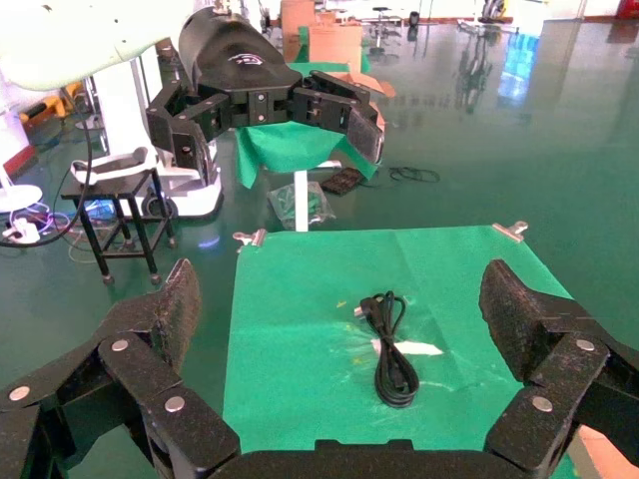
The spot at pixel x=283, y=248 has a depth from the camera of 0.89 meters.
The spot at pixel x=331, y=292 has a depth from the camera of 0.78 meters.
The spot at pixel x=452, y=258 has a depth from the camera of 0.87 meters.
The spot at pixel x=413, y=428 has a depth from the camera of 0.56 meters.
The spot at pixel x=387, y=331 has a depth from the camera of 0.68 meters.
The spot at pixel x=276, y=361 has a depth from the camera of 0.65 meters.
